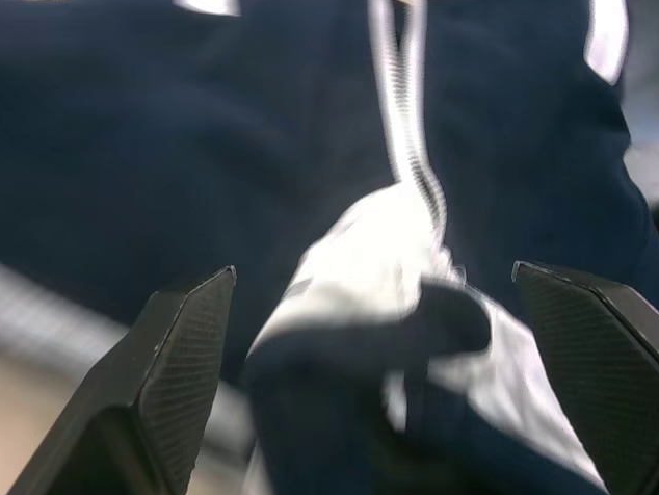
Estimate the distance from the camera to the spot at pixel (178, 370). Answer: ~6.8 cm
Can you see whether the spot at pixel (238, 22) or the spot at pixel (215, 383) is farther from the camera? Answer: the spot at pixel (238, 22)
Work out whether the spot at pixel (449, 397) or the spot at pixel (429, 180) is the more distant one. Answer: the spot at pixel (429, 180)
Looking at this photo, is the spot at pixel (411, 439) or the spot at pixel (624, 175) farther from where the picture was taken? Answer: the spot at pixel (624, 175)
Estimate the real-world distance between the spot at pixel (429, 180) and the spot at pixel (238, 22). Answer: ~11.7 cm
Distance between the spot at pixel (449, 397) and the spot at pixel (411, 439) please Answer: ~1.8 cm
Not the pixel distance, the real one: how far is the spot at pixel (178, 370) from the spot at pixel (215, 383)? Answer: ~2.1 cm
